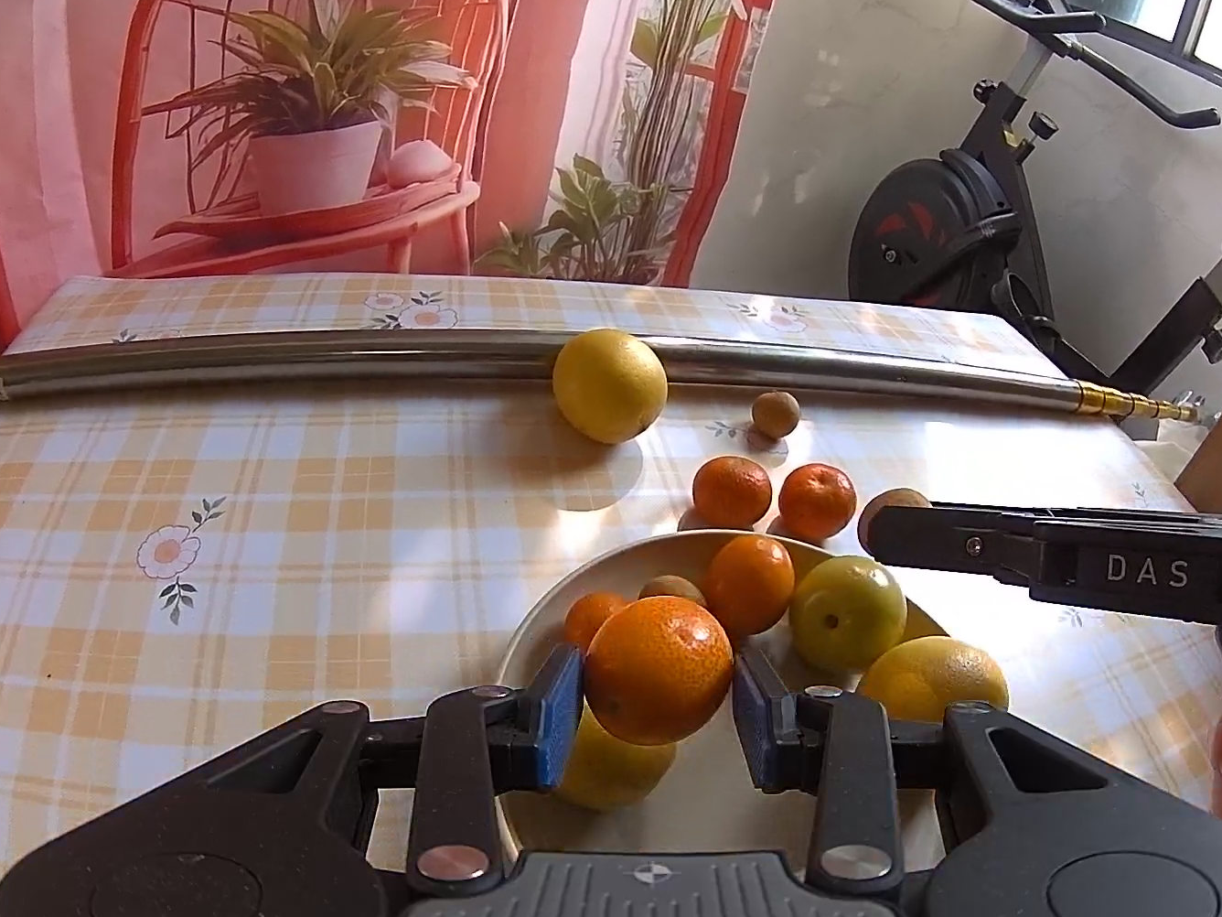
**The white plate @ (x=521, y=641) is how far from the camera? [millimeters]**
226

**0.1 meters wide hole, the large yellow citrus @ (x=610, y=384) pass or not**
Yes.

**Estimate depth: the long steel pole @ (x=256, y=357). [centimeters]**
31.9

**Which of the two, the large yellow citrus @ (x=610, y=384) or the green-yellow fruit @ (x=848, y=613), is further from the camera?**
large yellow citrus

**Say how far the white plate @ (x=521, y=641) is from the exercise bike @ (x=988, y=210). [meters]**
1.237

